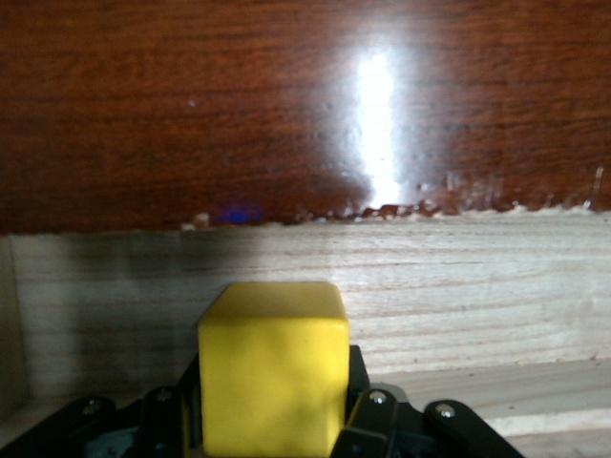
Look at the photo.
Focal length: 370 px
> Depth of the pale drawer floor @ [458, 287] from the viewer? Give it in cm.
18.0
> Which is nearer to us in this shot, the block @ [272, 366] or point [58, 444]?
point [58, 444]
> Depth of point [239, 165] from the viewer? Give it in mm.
74
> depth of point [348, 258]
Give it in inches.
6.7
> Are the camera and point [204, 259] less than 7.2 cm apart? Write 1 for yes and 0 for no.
0
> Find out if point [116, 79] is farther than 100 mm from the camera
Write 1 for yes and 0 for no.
0
